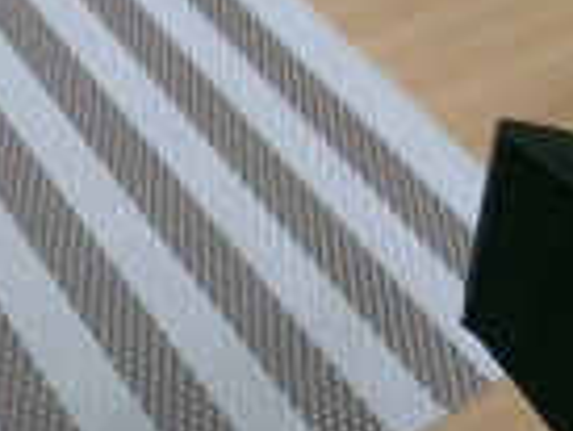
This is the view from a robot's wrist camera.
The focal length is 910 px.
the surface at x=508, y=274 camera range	10.7 cm
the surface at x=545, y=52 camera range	23.6 cm
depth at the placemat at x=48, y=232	16.8 cm
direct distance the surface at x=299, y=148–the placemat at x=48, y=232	5.8 cm
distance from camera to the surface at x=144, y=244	17.2 cm
